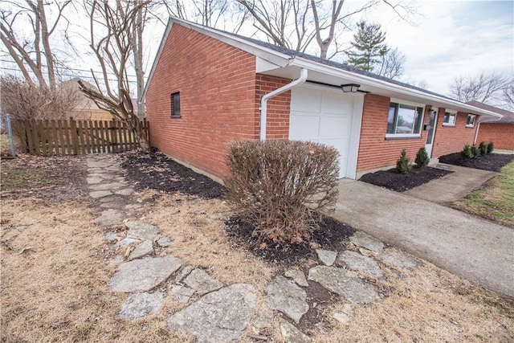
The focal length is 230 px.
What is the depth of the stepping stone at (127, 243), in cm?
283.0
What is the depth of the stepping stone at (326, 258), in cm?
267.2
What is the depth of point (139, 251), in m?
2.674
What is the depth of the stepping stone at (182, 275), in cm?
229.3
